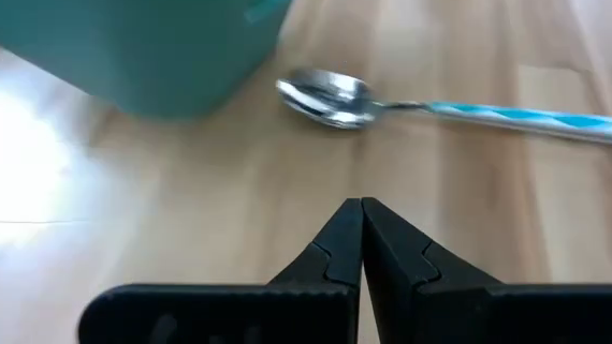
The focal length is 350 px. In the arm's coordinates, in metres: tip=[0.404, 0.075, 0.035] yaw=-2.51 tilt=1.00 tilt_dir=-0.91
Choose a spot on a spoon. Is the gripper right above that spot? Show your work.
Spoon: pixel (448, 114)
Where the gripper would land: (361, 265)
Error right in the image ≈ 0.050 m
Error up in the image ≈ 0.077 m
Image right, in the arm's axes = (cos(yaw), sin(yaw)) = (cos(-2.51), sin(-2.51)) = (-0.807, -0.590)
Image up, in the arm's axes = (-sin(yaw), cos(yaw)) = (0.590, -0.807)
Move = error right · image right + error up · image up = 0.050 · (-0.807, -0.590) + 0.077 · (0.590, -0.807) = (0.005, -0.092) m
Goal = tip + move = (0.404, 0.075) + (0.005, -0.092) = (0.409, -0.017) m
Length of the move = √(0.005² + (-0.092)²) = 0.092 m
Lined up (within 0.02 m)? 0.092 ≥ 0.02, so no
